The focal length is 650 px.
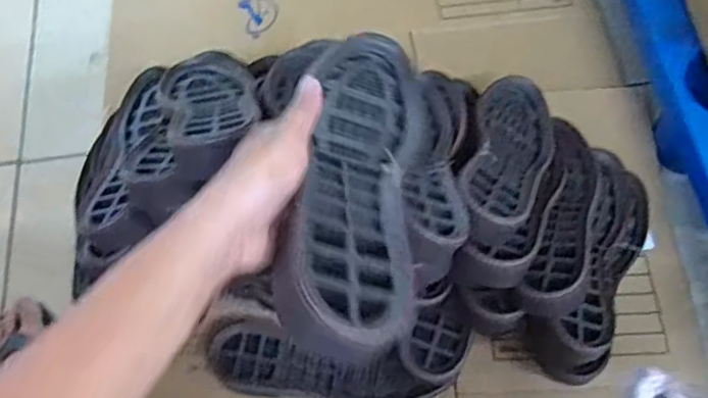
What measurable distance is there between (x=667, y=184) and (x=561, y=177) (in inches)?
7.81

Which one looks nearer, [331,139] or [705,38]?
[331,139]

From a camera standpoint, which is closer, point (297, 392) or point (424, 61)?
point (297, 392)

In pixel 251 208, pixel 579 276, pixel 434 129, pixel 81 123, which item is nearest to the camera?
pixel 251 208

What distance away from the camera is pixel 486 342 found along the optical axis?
0.734 m

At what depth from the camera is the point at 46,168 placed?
0.856 m

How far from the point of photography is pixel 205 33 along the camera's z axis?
93.8cm

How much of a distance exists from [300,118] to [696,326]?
0.596m

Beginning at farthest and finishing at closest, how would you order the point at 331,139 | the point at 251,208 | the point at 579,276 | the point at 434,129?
1. the point at 434,129
2. the point at 579,276
3. the point at 331,139
4. the point at 251,208

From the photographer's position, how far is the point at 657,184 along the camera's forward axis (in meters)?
0.808

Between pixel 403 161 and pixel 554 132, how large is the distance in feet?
1.141

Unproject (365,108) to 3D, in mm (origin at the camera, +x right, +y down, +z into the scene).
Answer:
(9, -68, 491)

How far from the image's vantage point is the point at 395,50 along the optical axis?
1.714ft

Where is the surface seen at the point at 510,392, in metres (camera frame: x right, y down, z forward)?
(0.172, 0.212, 0.712)

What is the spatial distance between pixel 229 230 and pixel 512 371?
0.494 m

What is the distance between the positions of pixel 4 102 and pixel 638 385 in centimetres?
90.3

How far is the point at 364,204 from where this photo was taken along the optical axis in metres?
0.410

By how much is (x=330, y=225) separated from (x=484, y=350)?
41.5 centimetres

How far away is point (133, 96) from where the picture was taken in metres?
0.784

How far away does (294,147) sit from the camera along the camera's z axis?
1.177 ft

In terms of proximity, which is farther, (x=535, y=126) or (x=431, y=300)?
(x=535, y=126)

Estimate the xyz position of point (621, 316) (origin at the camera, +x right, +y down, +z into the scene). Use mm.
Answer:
(307, 135, 745)

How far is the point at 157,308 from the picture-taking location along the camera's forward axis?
0.300 meters
